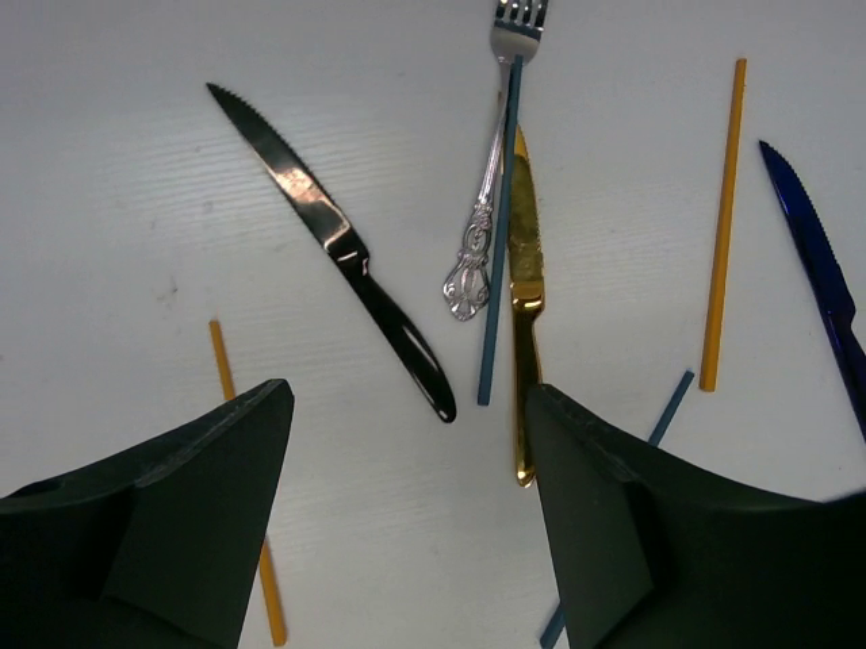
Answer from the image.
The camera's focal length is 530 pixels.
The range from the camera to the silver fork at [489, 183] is twenty-eight centimetres.
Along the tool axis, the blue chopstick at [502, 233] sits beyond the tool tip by fourteen centimetres.
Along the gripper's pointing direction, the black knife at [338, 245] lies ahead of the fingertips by thirteen centimetres.
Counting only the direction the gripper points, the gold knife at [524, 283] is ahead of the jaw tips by twelve centimetres.
